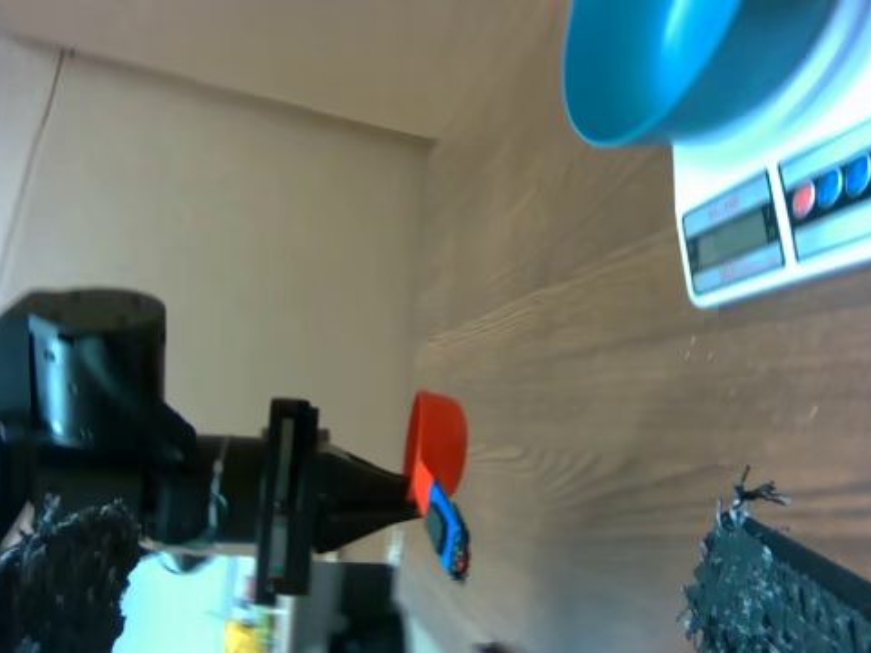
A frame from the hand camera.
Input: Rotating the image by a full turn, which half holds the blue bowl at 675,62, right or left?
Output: right
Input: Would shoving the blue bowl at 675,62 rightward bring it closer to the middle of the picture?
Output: no
